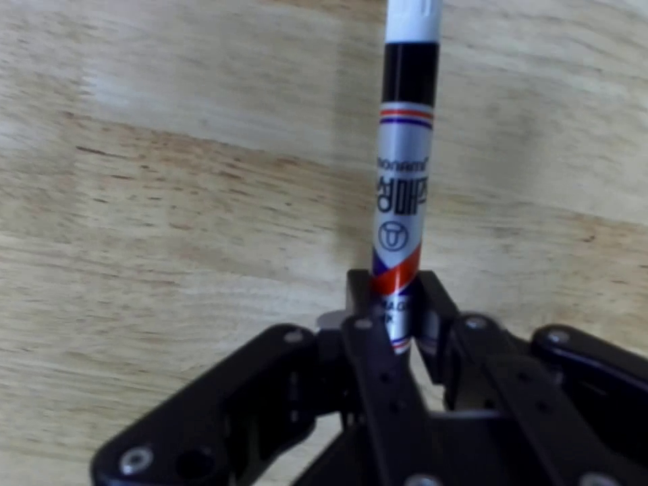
### Depth-wise, pixel x=98, y=53 or pixel x=586, y=309: which comes first? Format: JSON
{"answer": "pixel x=98, y=53"}

### Find the distance between pixel x=528, y=40 and the camera. Use inches. Format: JSON
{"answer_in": 6.9}

### How far does pixel x=30, y=299 sit from pixel x=69, y=94, in inches? Format: JSON
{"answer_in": 3.4}

### How far into the scene is pixel x=185, y=25, counting from the camera, in inches? Format: JSON
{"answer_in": 6.7}

